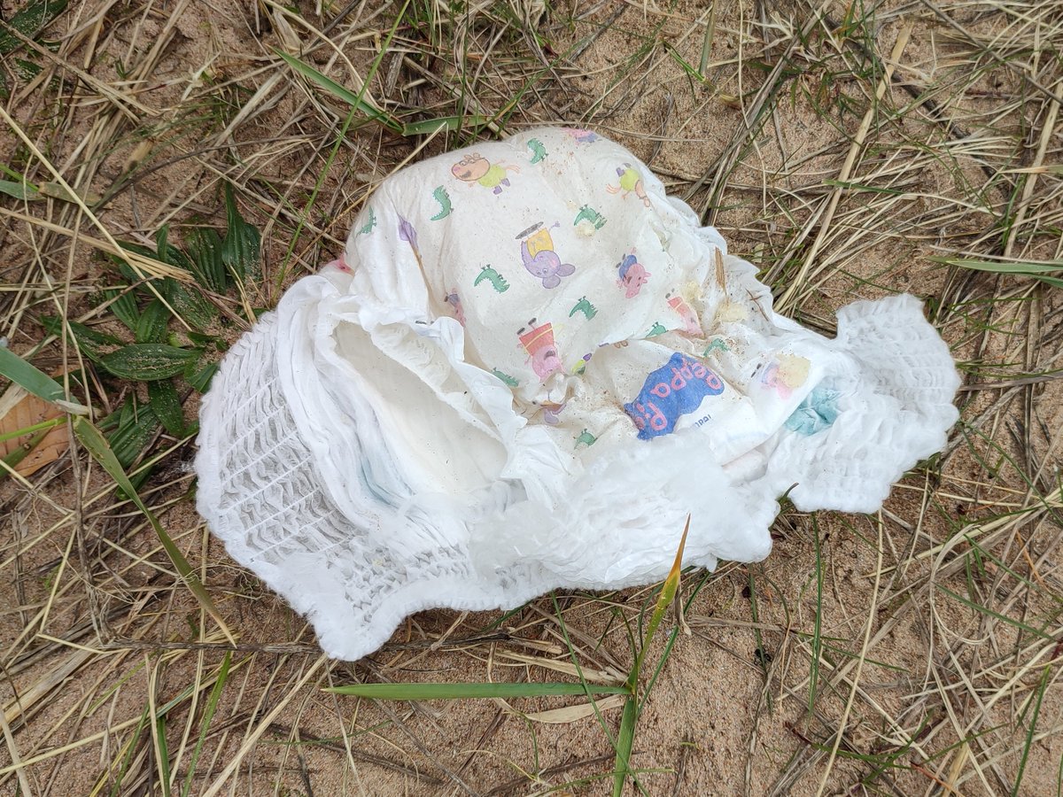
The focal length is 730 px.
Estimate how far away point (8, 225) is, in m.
0.399
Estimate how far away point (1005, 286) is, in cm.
42.2
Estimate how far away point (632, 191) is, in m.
0.369
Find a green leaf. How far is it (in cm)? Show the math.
Location: (472, 690)
Endpoints: (325, 690), (627, 690)
Size in pixels = 627 - 325 = 302 px
Physical size: about 13.5 cm
Distance = focal length * physical size / size in pixels = 730 * 13.5 / 302 = 32.6 cm
